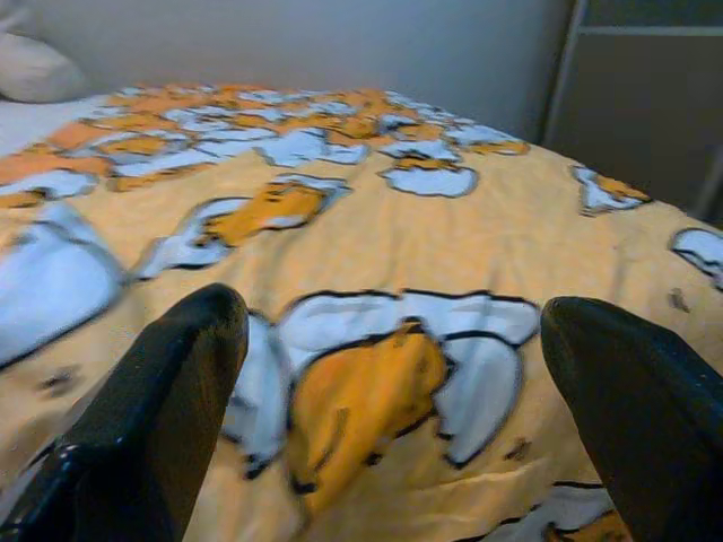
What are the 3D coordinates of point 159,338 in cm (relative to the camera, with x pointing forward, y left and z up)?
(7.4, 3.2, -1.1)

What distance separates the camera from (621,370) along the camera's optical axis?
0.076 m

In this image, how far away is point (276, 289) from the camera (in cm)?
38.4

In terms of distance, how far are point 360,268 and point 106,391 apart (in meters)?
0.355

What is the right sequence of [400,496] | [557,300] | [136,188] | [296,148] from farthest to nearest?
[296,148] → [136,188] → [400,496] → [557,300]

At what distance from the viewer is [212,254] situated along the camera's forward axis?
40.2cm

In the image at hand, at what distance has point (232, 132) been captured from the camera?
831mm

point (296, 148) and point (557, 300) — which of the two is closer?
point (557, 300)

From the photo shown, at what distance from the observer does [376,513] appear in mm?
369

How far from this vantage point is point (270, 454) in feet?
1.065

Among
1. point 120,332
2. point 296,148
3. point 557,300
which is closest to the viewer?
point 557,300

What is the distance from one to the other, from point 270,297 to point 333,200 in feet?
0.604

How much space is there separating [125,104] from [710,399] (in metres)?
1.208

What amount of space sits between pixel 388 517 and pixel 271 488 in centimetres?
11.4

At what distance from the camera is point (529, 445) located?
1.265ft

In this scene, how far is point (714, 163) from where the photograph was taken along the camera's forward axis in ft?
3.623

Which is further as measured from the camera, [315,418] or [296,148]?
[296,148]

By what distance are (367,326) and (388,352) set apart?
27mm

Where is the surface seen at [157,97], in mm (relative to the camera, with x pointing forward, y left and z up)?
(1112, 494, 417)

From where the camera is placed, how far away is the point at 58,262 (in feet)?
1.052

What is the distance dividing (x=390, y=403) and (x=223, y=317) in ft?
0.887

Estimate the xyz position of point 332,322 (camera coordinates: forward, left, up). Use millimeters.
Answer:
(370, 22, -44)

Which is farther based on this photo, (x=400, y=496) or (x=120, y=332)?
(x=400, y=496)
